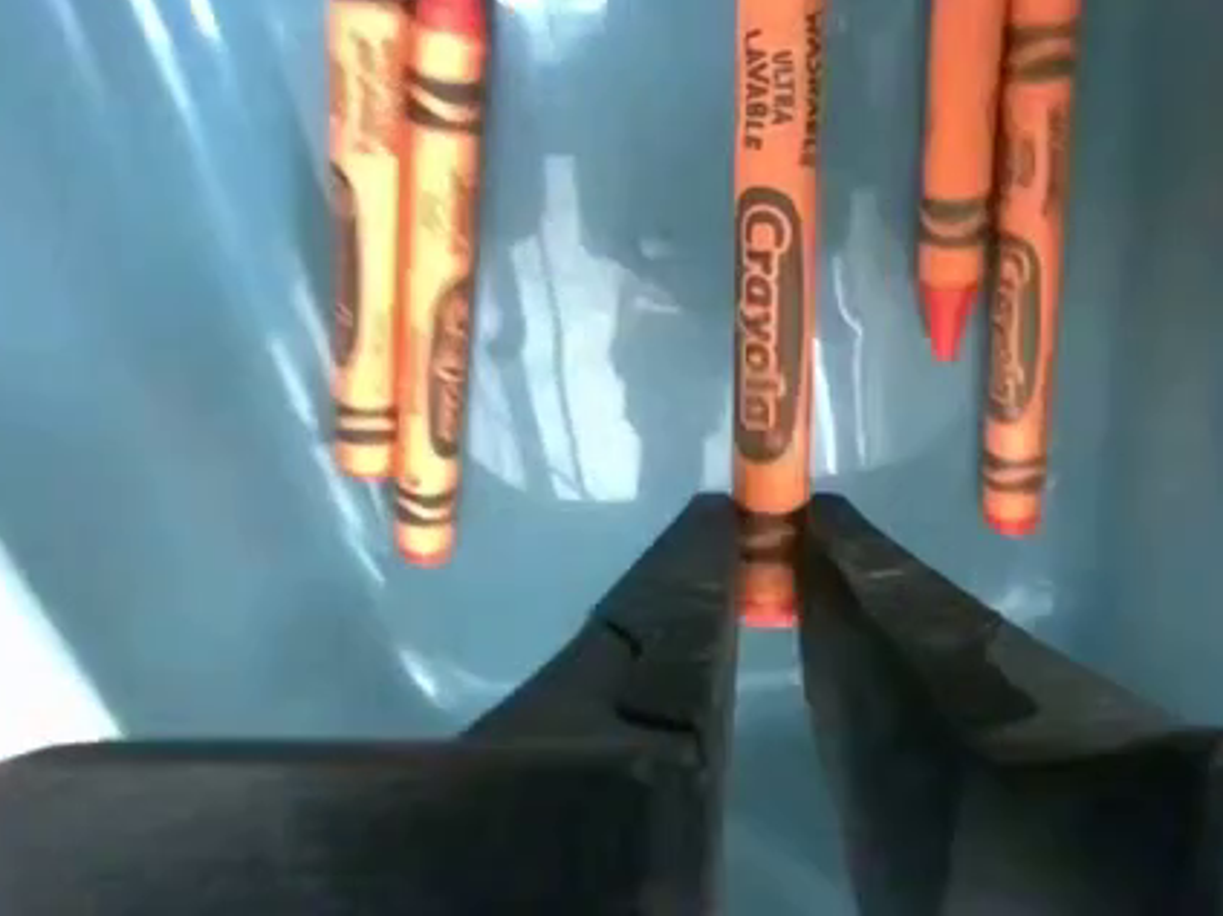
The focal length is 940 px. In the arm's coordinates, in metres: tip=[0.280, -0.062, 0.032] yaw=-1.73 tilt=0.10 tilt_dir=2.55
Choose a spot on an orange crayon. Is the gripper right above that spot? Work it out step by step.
Orange crayon: pixel (773, 255)
Where the gripper would land: (772, 409)
Error right in the image ≈ -0.003 m
Error up in the image ≈ 0.035 m
Image right, in the arm's axes = (cos(yaw), sin(yaw)) = (cos(-1.73), sin(-1.73)) = (-0.159, -0.987)
Image up, in the arm's axes = (-sin(yaw), cos(yaw)) = (0.987, -0.159)
Move = error right * image right + error up * image up = -0.003 * (-0.159, -0.987) + 0.035 * (0.987, -0.159) = (0.035, -0.003) m
Target = tip + move = (0.280, -0.062) + (0.035, -0.003) = (0.315, -0.065) m
Distance to move = sqrt(0.035^2 + (-0.003)^2) = 0.035 m
Lined up (within 0.02 m)? 0.035 >= 0.02, so no
